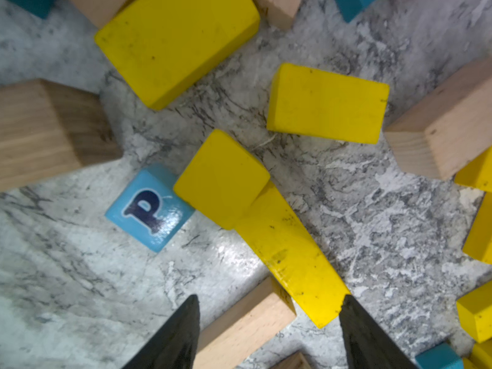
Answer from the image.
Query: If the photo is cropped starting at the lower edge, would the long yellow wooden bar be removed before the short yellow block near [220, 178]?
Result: yes
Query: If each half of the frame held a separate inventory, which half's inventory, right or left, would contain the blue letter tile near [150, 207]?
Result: left
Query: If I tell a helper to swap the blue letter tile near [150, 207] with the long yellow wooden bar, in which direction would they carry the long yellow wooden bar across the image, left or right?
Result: left
